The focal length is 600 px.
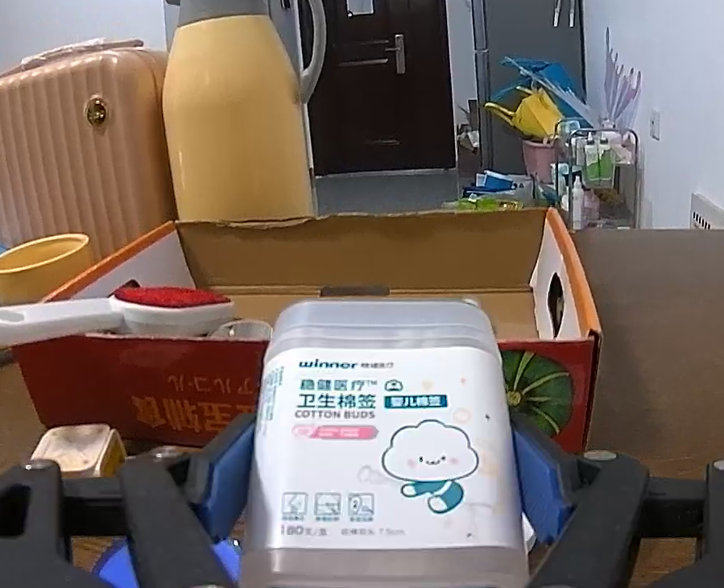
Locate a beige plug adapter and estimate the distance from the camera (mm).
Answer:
(77, 449), 266 mm

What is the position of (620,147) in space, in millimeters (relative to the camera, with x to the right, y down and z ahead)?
(879, -501, 1869)

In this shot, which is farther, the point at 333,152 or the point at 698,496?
the point at 333,152

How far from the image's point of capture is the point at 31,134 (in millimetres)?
553

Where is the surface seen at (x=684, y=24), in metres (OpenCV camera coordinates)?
(0.863, -0.725, 1.325)

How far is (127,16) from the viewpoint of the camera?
8.441ft

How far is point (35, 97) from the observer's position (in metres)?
0.537

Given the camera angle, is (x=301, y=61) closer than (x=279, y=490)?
No

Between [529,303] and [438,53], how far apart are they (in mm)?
4405

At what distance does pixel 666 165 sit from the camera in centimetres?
161.5

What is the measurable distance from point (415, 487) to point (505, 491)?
0.71 inches

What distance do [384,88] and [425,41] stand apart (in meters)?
0.503

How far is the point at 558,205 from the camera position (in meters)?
2.248

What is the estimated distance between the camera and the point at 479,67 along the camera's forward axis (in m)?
2.878

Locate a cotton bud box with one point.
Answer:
[387,429]

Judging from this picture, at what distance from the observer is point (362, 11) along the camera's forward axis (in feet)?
14.500

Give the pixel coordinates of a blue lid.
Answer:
[122,570]

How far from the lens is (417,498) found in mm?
110

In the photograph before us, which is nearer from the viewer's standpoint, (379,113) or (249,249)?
(249,249)

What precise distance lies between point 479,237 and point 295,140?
216mm
